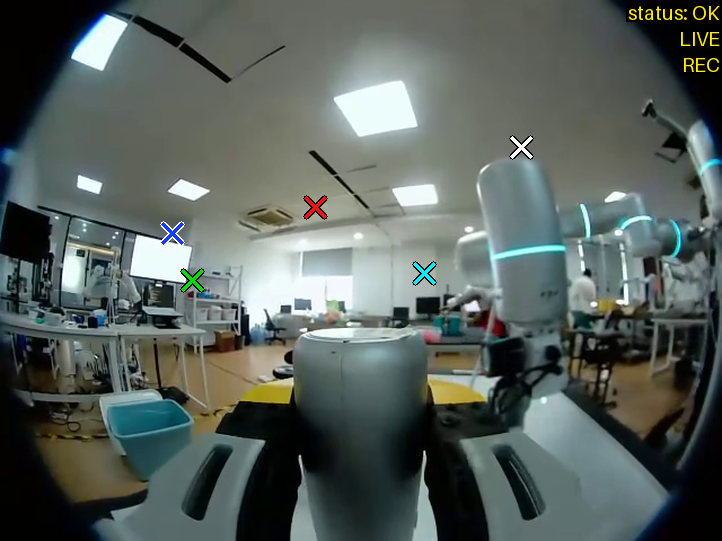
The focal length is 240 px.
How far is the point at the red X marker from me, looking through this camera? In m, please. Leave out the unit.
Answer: 3.90
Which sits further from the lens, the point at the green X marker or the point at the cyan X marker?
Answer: point at the cyan X marker
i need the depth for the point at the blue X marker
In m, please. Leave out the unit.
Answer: 3.99
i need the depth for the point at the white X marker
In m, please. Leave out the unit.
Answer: 1.91
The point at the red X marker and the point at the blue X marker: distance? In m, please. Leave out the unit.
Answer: 3.51
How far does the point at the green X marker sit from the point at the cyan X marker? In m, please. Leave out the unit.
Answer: 4.71
